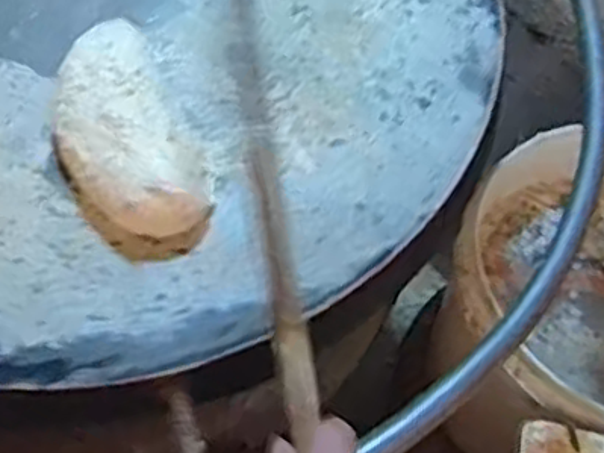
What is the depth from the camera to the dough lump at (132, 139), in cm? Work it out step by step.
Edges: (75, 39), (182, 254)
Actual span across the view ≈ 15.8 cm
Span in pixels = sqrt((182 - 75)^2 + (254 - 39)^2) = 240 px
Focal length ≈ 860 px
Distance from the camera = focal length * actual span / span in pixels = 860 * 15.8 / 240 = 56.6 cm
